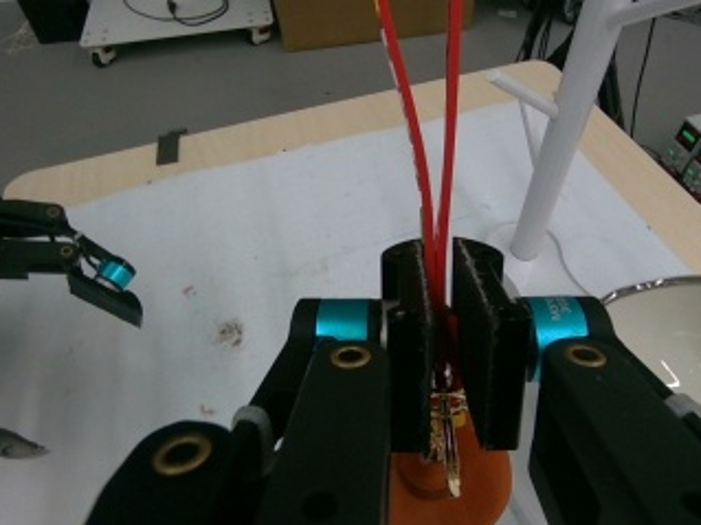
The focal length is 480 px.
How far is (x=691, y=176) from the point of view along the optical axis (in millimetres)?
1200

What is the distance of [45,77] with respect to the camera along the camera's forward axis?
1816mm

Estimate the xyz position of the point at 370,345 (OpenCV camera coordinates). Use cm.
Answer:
(0.3, 1.2, 7.2)

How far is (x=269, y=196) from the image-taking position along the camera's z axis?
420 millimetres

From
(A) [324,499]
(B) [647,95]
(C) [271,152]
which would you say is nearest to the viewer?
(A) [324,499]

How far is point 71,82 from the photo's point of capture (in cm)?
178.5

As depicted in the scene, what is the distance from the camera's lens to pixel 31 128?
1.631 m

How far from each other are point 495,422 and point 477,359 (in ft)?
0.037

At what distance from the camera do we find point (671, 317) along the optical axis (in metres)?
0.234

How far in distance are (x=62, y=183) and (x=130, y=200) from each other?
0.322 ft

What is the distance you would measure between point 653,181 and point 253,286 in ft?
1.174

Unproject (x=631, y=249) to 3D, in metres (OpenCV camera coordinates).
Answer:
(0.211, -0.010, 0.342)

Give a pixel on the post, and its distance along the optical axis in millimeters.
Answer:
(565, 141), 256 millimeters

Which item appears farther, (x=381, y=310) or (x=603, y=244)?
(x=603, y=244)

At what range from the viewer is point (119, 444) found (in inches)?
11.73

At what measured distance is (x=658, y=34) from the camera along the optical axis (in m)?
1.775

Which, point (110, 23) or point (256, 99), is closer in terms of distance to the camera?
point (256, 99)

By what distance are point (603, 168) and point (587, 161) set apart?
0.74 inches
